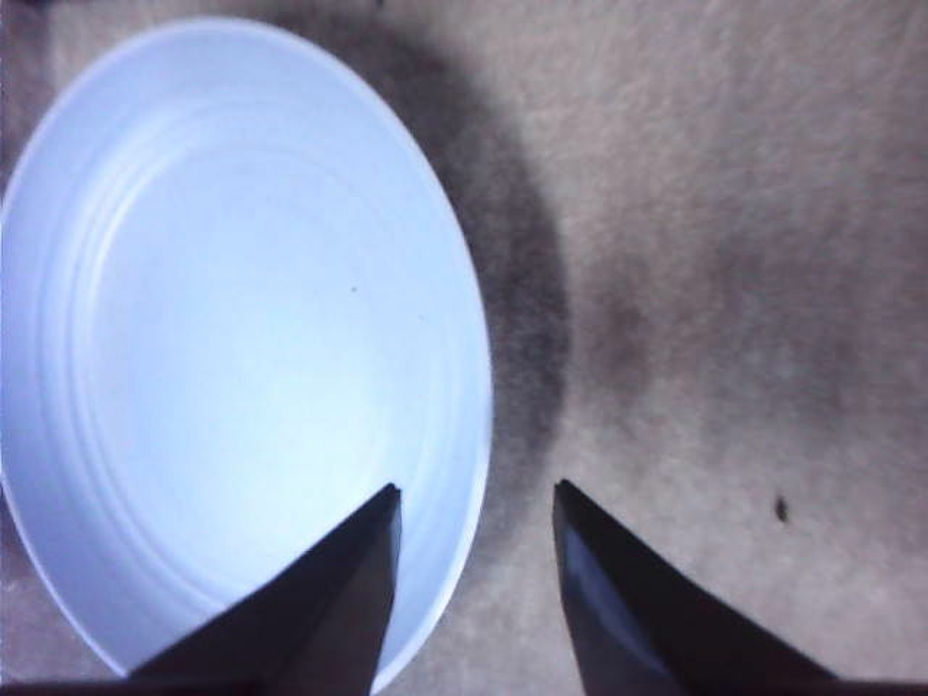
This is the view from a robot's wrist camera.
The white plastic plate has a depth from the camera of 20.6 centimetres.
